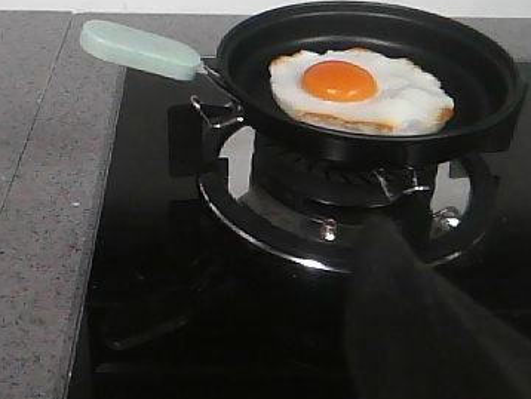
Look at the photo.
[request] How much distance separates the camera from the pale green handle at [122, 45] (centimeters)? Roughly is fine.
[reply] 37
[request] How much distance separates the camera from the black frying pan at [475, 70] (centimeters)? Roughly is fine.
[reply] 44
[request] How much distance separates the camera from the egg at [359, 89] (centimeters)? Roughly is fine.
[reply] 41
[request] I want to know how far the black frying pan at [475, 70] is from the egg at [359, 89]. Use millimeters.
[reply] 82
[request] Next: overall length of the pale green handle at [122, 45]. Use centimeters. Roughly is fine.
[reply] 6
